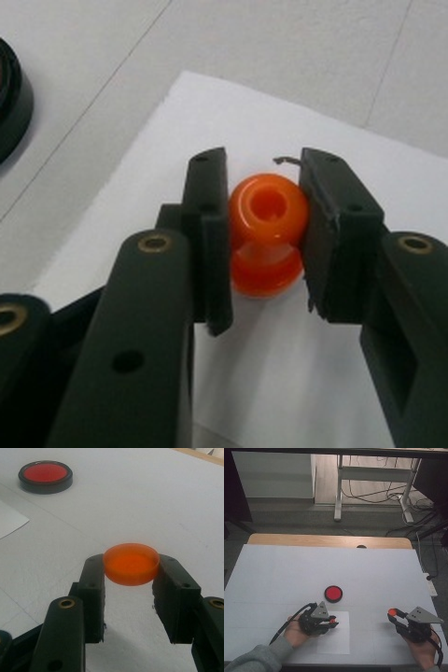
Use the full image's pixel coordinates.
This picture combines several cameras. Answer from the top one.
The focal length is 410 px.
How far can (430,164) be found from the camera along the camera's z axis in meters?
0.131

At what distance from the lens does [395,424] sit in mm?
70

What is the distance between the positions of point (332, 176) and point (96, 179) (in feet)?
0.245

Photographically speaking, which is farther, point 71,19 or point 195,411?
point 71,19

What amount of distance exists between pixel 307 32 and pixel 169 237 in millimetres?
122

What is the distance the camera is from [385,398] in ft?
0.244

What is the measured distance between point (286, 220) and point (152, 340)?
0.172 ft

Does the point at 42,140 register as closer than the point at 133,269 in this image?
No

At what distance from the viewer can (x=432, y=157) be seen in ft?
0.433

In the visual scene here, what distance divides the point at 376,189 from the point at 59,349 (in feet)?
0.332

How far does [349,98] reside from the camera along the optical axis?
0.144 metres

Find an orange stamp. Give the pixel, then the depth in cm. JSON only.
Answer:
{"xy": [266, 232], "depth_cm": 9.8}

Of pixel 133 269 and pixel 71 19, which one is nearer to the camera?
pixel 133 269

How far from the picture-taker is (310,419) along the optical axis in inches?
3.84

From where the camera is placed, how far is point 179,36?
15.8 cm

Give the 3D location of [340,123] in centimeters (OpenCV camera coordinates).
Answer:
(4.0, -3.5, 13.8)

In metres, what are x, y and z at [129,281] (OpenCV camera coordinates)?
(-0.015, 0.009, 0.067)

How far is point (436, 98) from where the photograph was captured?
14.4 cm
